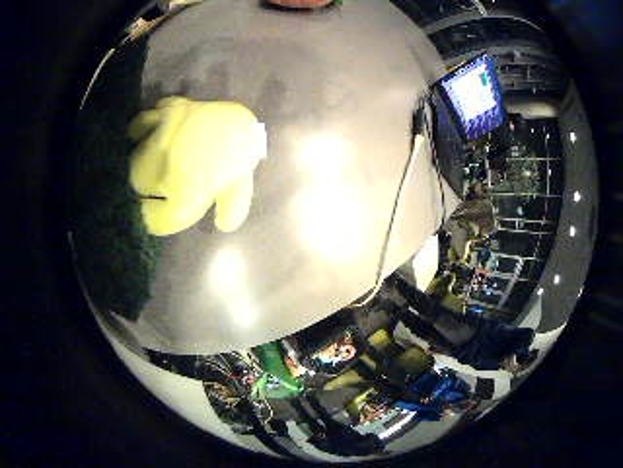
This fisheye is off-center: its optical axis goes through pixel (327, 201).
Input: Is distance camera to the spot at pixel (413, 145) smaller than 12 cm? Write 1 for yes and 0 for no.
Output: 0
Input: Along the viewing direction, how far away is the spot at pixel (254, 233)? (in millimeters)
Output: Somewhere near 104 mm.
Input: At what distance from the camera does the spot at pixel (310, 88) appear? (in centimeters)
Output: Somewhere near 12 cm.
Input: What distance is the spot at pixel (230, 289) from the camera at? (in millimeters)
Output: About 91 mm.
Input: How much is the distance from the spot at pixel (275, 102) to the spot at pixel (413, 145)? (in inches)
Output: Just about 9 in.
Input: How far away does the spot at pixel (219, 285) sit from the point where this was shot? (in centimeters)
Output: 9 cm, roughly.
